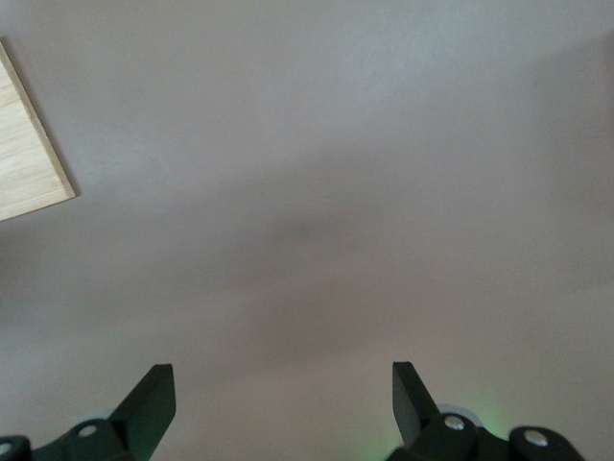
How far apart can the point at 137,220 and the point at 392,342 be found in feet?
1.491

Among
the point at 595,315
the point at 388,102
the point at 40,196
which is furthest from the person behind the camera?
the point at 40,196

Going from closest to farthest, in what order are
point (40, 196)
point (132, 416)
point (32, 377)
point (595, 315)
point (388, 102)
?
point (132, 416) < point (388, 102) < point (595, 315) < point (40, 196) < point (32, 377)

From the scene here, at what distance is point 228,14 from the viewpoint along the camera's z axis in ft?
1.576

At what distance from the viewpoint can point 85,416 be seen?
738 millimetres

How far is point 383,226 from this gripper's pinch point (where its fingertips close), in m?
0.404

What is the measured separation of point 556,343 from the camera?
22.35 inches

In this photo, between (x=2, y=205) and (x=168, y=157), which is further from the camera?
(x=2, y=205)

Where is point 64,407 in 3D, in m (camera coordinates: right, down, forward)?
(-0.490, 0.352, 0.737)

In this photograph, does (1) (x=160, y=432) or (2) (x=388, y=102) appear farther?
(2) (x=388, y=102)

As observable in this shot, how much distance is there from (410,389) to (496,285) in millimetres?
493

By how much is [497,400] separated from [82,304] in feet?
2.403

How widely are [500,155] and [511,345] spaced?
0.300m

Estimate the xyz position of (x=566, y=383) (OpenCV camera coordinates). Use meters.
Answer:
(0.411, 0.242, 0.588)

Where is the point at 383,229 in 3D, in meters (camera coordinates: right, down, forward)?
(0.108, -0.004, 0.545)

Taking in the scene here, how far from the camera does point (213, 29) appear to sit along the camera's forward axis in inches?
19.21

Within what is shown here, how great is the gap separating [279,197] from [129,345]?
15.65 inches

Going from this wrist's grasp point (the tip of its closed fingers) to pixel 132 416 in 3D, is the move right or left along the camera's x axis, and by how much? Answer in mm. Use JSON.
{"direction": "left", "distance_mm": 44}

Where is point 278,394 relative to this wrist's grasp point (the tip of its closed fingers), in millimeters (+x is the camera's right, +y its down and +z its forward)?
(-44, 230, 498)

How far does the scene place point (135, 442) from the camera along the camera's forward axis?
4.64 inches

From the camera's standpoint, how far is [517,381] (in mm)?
597

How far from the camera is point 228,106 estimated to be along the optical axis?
0.517m

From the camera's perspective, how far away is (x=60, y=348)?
689 millimetres

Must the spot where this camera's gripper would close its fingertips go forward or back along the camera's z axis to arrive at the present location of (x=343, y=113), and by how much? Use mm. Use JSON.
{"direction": "forward", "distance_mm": 338}

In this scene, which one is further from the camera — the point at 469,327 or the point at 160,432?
the point at 469,327

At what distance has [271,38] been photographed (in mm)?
483

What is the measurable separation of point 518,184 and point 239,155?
15.39 inches
